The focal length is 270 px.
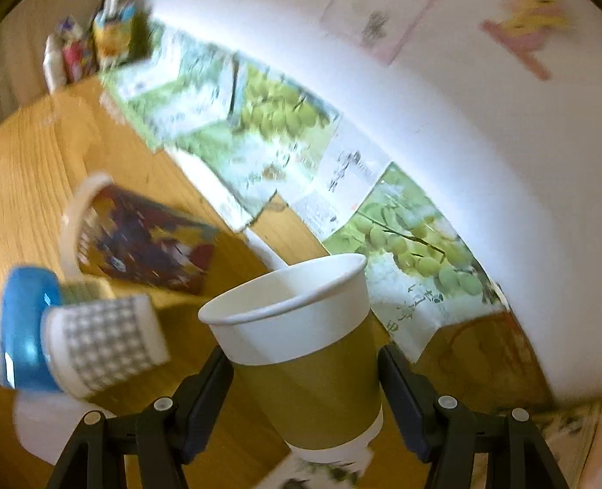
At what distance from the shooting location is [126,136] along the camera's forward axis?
0.892 feet

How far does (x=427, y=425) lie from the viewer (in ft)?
0.195

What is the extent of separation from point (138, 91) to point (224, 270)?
34.9cm

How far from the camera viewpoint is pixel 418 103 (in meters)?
0.158

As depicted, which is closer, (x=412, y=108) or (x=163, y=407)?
(x=163, y=407)

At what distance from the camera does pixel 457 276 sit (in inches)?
8.15

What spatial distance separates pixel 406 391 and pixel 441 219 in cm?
15.9

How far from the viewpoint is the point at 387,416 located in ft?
0.671

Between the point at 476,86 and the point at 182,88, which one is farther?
the point at 182,88

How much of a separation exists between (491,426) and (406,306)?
212mm

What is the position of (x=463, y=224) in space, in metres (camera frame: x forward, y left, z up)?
(0.181, -0.127, 0.019)

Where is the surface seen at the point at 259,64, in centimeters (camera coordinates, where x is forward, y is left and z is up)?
(23.3, 4.4, 19.3)

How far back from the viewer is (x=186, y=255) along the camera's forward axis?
0.169 m

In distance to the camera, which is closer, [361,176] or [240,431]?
[240,431]

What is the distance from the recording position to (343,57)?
0.173m

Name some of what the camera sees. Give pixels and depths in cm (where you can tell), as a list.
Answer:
- olive-sleeved paper cup (302,355): 8.1 cm
- wooden bench (21,190)

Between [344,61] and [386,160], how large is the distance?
92 millimetres

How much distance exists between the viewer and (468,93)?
0.412 feet
